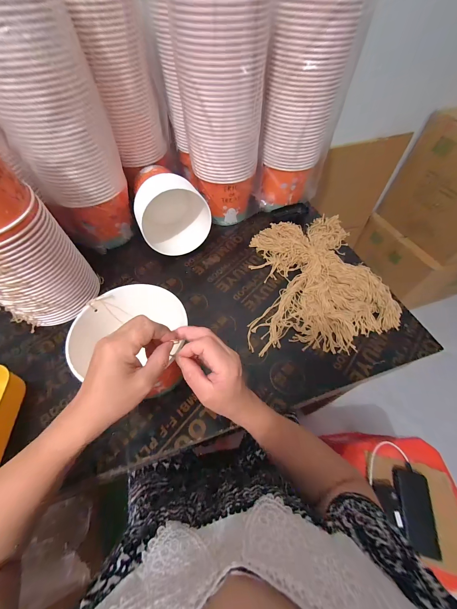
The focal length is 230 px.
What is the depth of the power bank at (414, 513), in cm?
54.4
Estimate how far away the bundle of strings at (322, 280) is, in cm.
53.0
